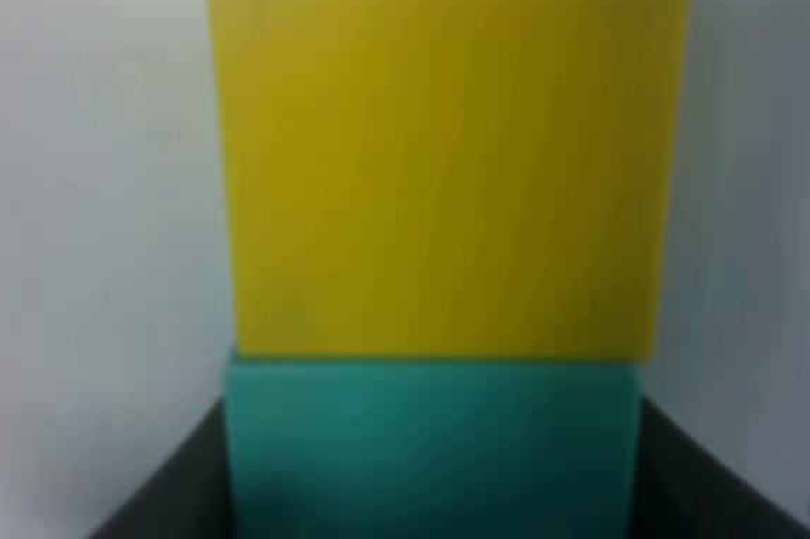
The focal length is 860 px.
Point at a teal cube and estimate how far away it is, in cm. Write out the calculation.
Location: (434, 448)
Opposite edges: (229, 449), (634, 449)
Size in the image = 634 - 229 = 405 px
Physical size ≈ 4.2 cm
Distance = focal length × physical size / size in the image = 860 × 4.2 / 405 = 8.9 cm
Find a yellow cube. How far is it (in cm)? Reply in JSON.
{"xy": [447, 135], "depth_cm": 8.0}
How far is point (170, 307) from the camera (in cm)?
12.3
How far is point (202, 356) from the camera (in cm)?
12.6
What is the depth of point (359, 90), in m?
0.079
